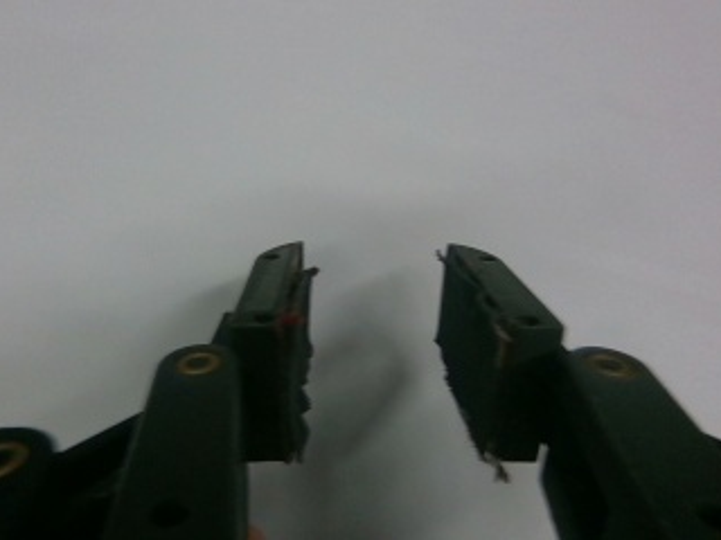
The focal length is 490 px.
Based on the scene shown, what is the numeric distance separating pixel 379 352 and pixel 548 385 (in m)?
0.07

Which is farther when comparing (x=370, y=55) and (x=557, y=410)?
(x=370, y=55)

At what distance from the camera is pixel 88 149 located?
14.1 cm

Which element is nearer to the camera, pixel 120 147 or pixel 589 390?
pixel 589 390

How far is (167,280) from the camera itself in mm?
134

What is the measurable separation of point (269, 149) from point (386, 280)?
0.06 metres

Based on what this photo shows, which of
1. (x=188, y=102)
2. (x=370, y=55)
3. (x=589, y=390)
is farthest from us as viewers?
(x=370, y=55)

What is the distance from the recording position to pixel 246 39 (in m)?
0.17

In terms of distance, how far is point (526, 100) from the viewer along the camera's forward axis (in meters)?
0.19

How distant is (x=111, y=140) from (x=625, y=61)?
0.20 metres

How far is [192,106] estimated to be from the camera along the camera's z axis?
15.3 cm

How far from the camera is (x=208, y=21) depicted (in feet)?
0.55

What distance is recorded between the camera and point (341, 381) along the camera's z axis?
136mm

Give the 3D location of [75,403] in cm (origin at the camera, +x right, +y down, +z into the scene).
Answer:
(-7.3, 3.4, 12.0)

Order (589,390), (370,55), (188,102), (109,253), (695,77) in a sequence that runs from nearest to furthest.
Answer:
(589,390) < (109,253) < (188,102) < (370,55) < (695,77)

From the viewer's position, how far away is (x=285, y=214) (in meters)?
0.15

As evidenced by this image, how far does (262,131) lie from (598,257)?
0.12m

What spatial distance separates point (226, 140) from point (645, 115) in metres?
0.16

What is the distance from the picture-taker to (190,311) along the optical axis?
5.23 inches

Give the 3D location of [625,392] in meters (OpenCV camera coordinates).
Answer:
(0.035, 0.016, 0.066)

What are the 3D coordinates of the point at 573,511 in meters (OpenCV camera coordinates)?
(0.028, 0.032, 0.067)

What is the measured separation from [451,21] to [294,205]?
0.11 meters

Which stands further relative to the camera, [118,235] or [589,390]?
[118,235]
